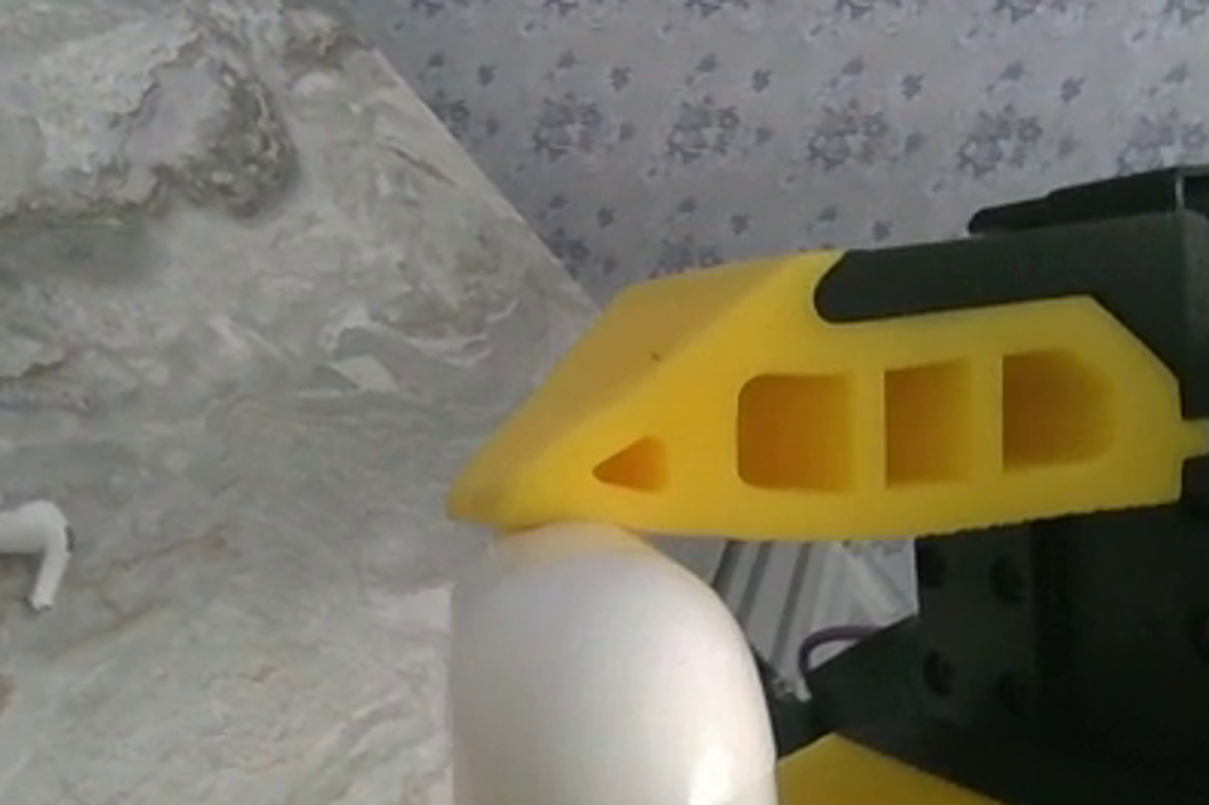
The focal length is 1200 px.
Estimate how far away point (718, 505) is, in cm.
10.5
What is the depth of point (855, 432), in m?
0.10
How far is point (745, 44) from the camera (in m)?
0.70
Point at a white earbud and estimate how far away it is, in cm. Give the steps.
Position in the image: (31, 530)
Edges: (9, 509), (62, 580)
Apparent size = √((62 - 9)² + (580 - 509)²) = 89 px
Physical size ≈ 2.5 cm
Depth = focal length · physical size / apparent size = 1200 · 2.5 / 89 = 33.7 cm
